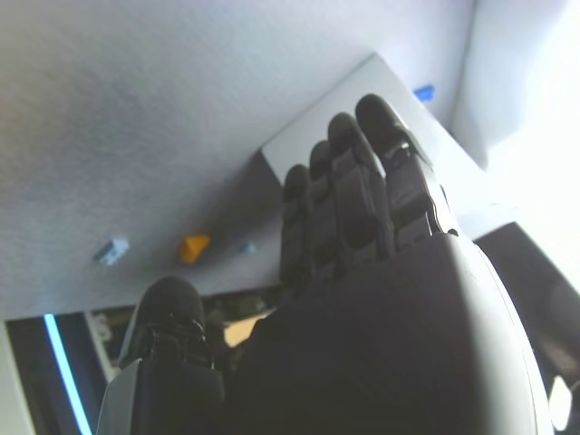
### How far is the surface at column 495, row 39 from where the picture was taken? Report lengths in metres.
0.303 metres.

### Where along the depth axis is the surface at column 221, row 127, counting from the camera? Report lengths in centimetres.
25.6 centimetres.

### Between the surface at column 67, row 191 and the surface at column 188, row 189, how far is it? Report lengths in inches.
4.0 inches.

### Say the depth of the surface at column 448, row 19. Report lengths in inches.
11.3 inches.

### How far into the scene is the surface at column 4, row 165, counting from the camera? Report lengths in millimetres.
185 millimetres.

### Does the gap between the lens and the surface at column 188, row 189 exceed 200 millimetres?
Yes.

